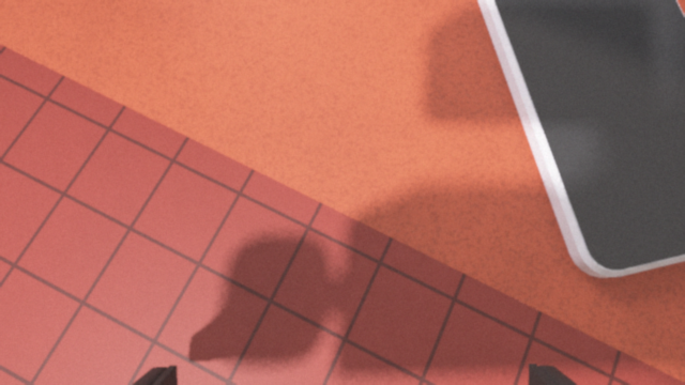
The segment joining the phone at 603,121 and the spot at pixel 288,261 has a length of 4.6 in.
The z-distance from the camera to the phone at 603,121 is 5.2 in.
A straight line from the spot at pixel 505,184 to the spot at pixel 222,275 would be 3.9 in long.
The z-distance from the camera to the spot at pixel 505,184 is 5.3 in.
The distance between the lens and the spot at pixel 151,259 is 4.9 in.
